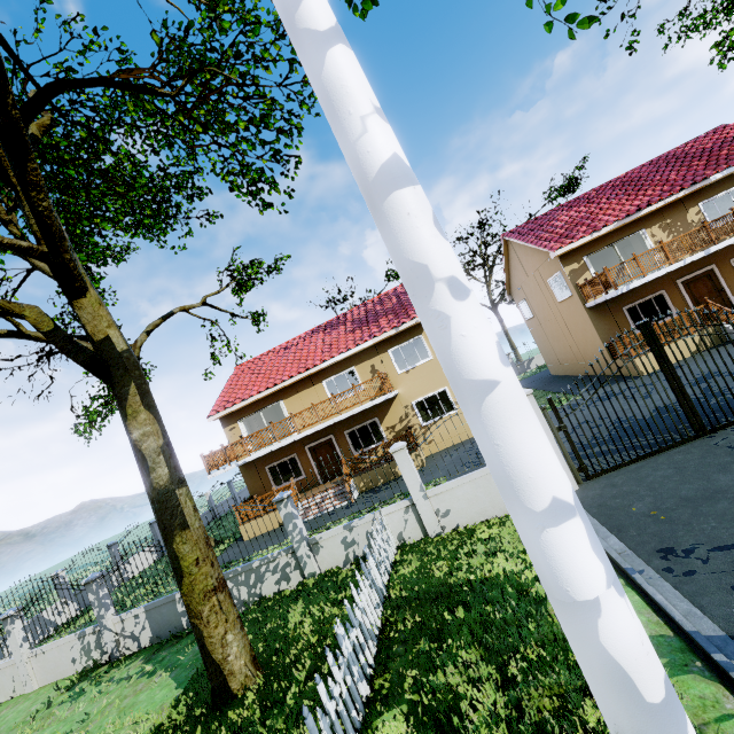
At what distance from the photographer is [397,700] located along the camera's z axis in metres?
4.69

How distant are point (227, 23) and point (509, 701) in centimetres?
1171

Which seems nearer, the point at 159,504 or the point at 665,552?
the point at 665,552

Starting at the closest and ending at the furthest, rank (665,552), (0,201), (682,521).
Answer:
(665,552) < (682,521) < (0,201)

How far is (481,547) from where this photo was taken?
7.51m

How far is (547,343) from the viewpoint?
2531 cm

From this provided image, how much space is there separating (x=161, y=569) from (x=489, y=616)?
20.8 m

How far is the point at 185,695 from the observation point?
6.86 metres

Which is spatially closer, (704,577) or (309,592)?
(704,577)

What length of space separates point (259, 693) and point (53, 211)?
8.68 metres

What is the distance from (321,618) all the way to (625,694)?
7462 mm

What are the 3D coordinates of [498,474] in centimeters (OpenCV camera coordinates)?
(48, 39, 134)

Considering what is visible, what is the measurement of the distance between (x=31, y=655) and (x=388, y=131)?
55.3ft

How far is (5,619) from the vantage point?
11039 mm

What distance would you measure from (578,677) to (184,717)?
6.17 metres

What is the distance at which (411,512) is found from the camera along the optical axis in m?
9.20

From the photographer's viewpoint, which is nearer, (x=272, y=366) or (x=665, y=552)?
(x=665, y=552)

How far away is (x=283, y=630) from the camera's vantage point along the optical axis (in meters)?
7.37

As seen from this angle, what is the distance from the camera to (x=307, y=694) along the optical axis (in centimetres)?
535

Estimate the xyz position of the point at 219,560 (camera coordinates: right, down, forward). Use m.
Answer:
(-6.85, 8.98, 17.06)

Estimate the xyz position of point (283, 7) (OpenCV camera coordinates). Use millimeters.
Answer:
(-343, -1484, 1515)

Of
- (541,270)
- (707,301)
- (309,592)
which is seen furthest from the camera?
(541,270)

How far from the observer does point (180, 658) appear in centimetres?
851
